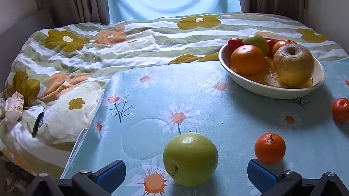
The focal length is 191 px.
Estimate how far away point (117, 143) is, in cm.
25.3
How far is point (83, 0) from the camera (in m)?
1.15
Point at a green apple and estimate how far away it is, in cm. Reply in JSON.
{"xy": [190, 160], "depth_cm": 17.1}
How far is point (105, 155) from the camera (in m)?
0.24
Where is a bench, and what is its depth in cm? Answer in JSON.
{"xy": [143, 104], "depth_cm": 30.5}
